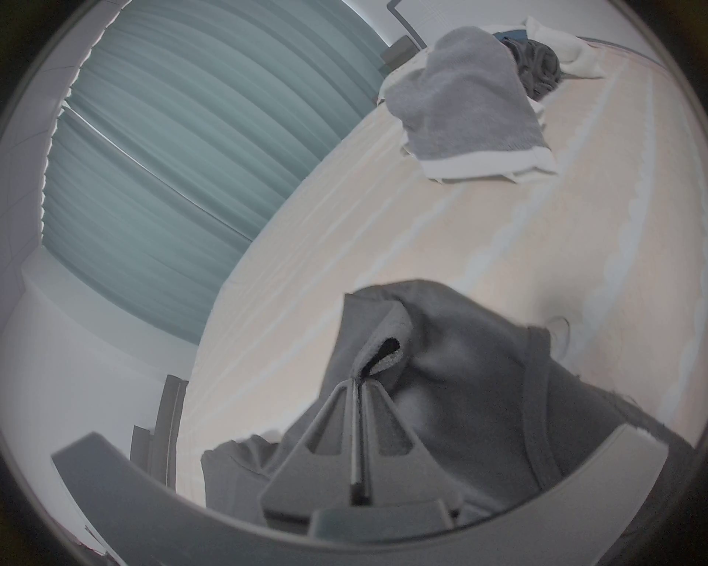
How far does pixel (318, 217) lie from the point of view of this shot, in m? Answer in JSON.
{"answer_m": 0.400}
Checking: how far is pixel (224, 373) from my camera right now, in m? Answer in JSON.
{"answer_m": 0.364}
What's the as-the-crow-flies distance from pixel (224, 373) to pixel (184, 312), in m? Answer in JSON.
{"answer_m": 1.849}
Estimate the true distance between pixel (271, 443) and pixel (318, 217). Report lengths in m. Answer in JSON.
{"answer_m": 0.396}
